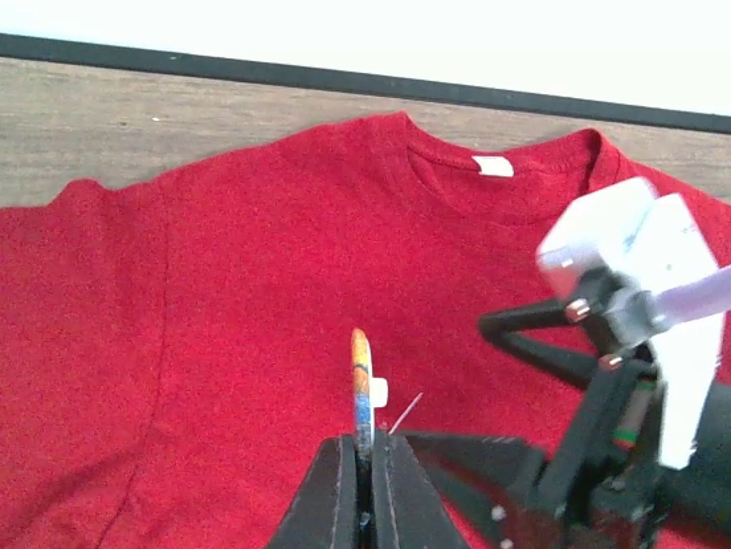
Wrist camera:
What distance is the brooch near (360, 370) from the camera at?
9.3 centimetres
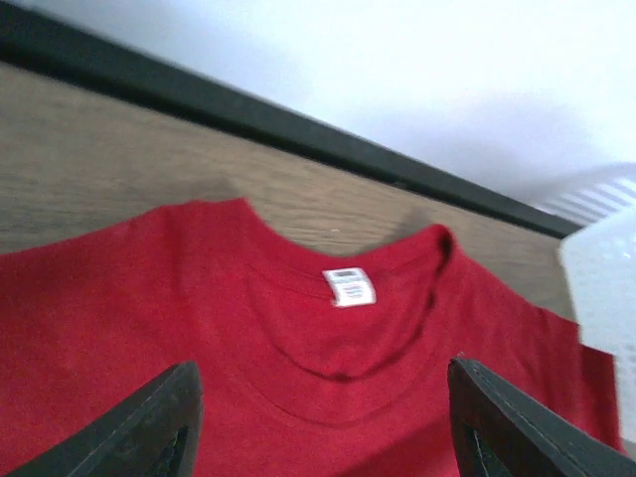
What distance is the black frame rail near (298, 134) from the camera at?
24.1 centimetres
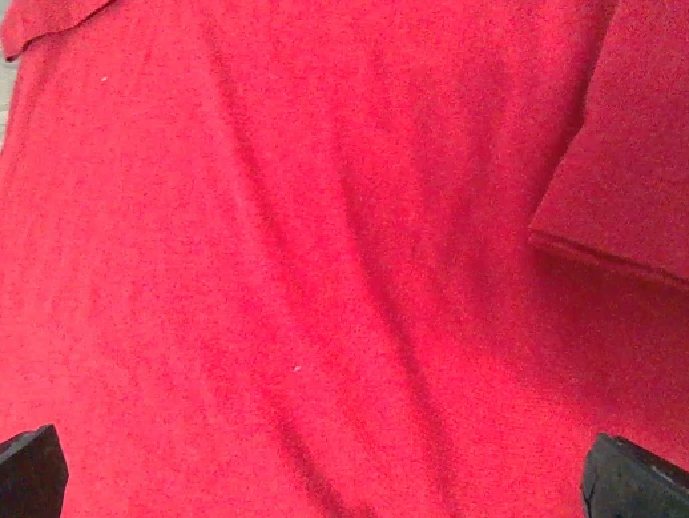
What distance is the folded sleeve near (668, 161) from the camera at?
14.9 centimetres
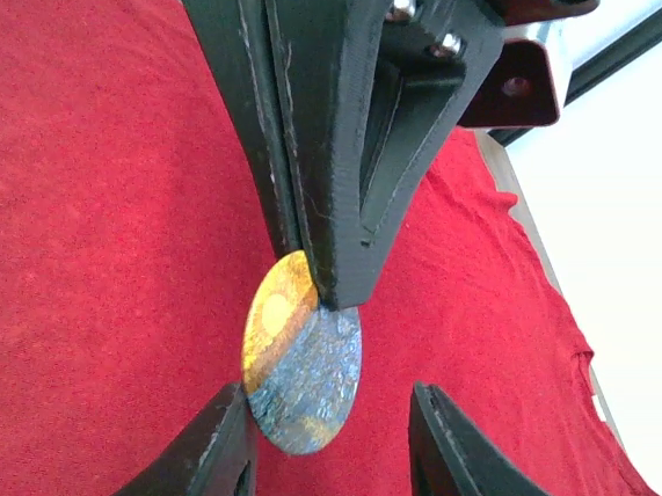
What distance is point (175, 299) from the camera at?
21.1 centimetres
